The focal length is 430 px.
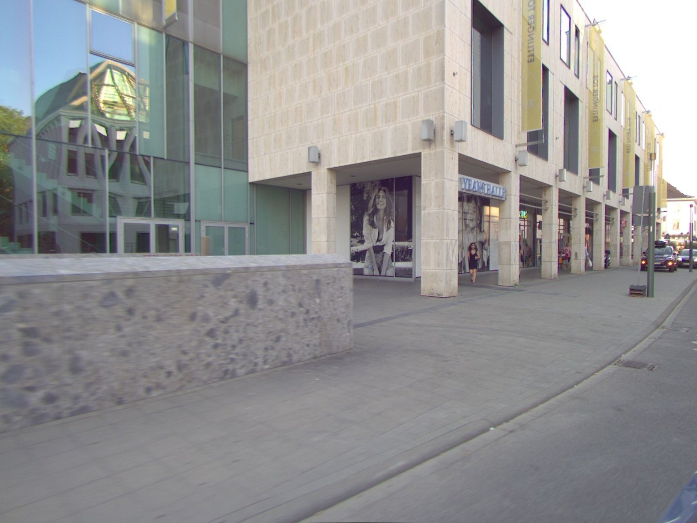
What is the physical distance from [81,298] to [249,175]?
51.2 feet

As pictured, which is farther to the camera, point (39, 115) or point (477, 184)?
point (477, 184)

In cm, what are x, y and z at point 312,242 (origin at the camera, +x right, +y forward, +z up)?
(-132, 1627, 69)

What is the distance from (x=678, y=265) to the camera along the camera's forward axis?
95.7 feet

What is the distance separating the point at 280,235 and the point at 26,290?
665 inches

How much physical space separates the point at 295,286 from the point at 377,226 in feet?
42.6

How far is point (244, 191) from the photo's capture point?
62.2ft

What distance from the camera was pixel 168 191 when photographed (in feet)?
79.6

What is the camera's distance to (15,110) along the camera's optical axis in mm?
2645

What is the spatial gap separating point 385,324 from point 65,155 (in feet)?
132

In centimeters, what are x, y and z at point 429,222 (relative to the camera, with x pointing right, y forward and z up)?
(243, 1283, 112)

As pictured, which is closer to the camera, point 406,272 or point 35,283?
point 35,283

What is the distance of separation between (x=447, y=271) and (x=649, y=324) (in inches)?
204

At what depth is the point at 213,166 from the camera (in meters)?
17.9

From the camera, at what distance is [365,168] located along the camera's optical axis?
16347mm

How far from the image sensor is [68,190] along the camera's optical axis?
38357mm

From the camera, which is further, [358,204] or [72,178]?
[72,178]

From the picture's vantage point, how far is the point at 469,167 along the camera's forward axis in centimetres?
1600

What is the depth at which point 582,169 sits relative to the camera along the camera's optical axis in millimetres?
23114

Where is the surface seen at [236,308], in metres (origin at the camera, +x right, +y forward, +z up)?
(-1.31, 5.11, -0.53)

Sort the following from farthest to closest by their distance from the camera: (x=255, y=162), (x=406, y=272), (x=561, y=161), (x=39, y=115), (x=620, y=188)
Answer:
(x=620, y=188) > (x=561, y=161) > (x=255, y=162) > (x=406, y=272) > (x=39, y=115)

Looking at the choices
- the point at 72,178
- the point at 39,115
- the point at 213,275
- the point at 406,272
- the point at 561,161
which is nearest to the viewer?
the point at 39,115

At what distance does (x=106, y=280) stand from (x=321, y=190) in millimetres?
12245
